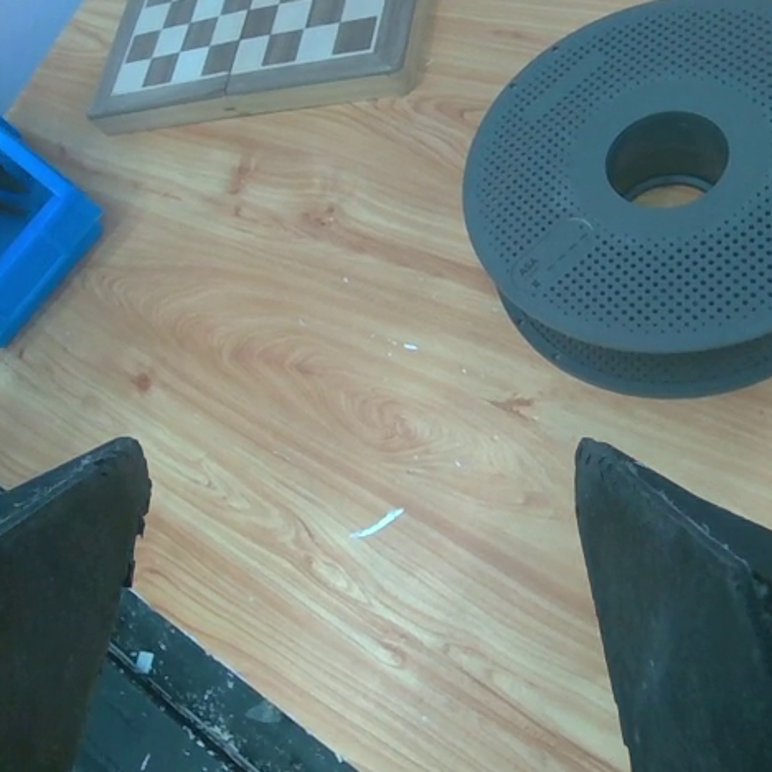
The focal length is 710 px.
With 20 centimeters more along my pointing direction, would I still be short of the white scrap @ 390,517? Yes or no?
no
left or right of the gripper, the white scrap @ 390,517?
right
